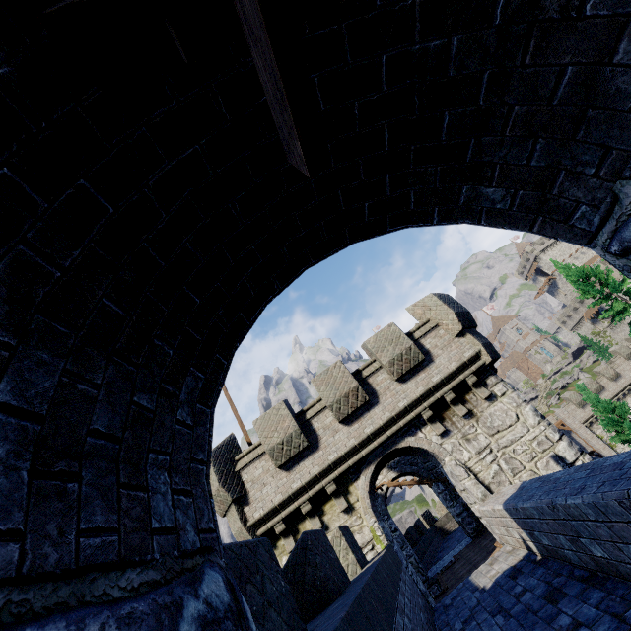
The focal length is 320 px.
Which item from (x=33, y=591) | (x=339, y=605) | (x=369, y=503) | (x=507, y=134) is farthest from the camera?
(x=369, y=503)

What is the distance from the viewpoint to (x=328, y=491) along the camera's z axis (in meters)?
10.2

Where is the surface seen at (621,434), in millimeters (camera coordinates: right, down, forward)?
(22939, 8902, 23641)

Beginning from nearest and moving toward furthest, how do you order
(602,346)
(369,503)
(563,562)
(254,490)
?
(563,562), (369,503), (254,490), (602,346)

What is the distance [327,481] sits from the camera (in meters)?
10.3

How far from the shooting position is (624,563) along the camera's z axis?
3623 mm

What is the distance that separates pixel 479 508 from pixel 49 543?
10.8 metres

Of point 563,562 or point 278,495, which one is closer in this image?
point 563,562

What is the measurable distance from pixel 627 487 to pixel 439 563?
57.2ft

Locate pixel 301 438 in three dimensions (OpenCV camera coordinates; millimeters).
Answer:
(-487, 4185, 10758)

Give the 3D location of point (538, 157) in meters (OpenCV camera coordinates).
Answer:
(1.29, -0.91, 1.82)

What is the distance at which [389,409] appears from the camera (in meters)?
10.9

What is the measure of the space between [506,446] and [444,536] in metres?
18.4

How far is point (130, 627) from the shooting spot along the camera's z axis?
3.16 ft

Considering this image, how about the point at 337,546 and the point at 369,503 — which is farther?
the point at 369,503

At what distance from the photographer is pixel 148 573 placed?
1139mm

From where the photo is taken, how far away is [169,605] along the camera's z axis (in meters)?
1.13

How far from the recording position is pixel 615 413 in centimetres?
2403

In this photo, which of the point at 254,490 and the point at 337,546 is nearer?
the point at 337,546

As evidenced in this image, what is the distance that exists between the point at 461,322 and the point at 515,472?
16.3 ft

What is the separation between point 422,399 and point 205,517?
1034cm

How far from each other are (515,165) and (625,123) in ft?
1.62

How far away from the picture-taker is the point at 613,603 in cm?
376
